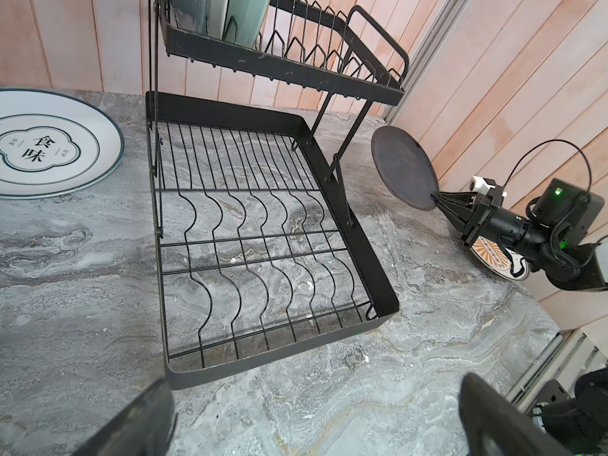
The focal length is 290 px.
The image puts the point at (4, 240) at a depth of 331 mm.
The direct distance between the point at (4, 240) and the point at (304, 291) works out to 351 mm.
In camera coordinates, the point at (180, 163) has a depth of 487 mm.
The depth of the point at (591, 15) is 550 mm.
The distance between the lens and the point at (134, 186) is 431 mm.
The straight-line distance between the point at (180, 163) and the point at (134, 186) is 82 mm.
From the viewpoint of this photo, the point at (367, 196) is 626 mm away.
